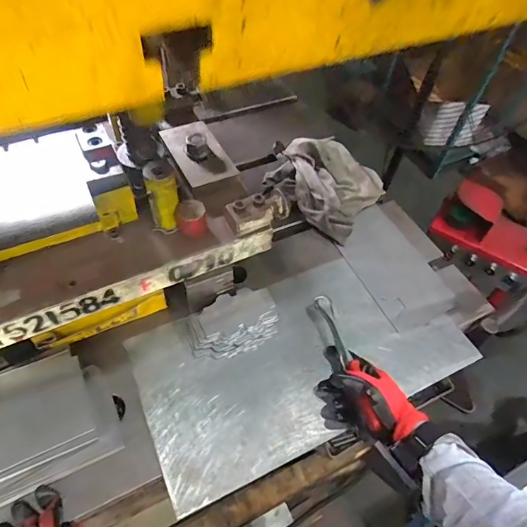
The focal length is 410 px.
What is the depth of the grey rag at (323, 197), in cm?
81.6
